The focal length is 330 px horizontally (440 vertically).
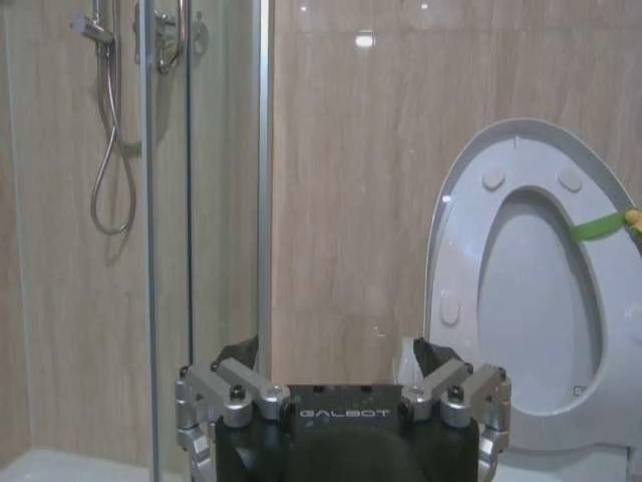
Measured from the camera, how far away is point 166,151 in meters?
0.594

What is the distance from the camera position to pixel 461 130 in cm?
89.9

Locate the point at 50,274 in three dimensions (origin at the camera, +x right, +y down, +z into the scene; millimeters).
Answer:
(-922, 75, 1093)

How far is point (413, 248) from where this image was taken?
3.098 feet

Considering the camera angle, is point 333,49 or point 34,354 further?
point 34,354

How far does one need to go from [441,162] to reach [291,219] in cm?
45.9

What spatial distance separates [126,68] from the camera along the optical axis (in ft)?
3.385

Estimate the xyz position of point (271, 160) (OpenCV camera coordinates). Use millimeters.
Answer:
(-162, -199, 1014)

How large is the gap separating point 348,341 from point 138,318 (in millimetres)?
680

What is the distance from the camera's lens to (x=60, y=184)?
107.5 cm

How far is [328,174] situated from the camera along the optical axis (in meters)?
0.981

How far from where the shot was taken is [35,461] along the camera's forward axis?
1.096 metres

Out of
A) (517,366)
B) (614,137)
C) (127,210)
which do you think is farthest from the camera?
(127,210)

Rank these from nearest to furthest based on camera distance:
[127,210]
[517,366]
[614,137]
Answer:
[517,366] → [614,137] → [127,210]

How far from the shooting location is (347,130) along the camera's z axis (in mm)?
961

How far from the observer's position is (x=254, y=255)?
99.1 centimetres

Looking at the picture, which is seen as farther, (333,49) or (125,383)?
(125,383)

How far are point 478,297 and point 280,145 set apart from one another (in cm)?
65.1

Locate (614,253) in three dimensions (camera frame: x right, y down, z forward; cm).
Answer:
(51.3, 1.1, 56.5)

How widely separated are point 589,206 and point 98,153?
4.326 feet

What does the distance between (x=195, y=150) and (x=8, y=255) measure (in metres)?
0.954

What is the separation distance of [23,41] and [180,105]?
2.914ft

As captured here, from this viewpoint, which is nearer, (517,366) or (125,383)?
(517,366)
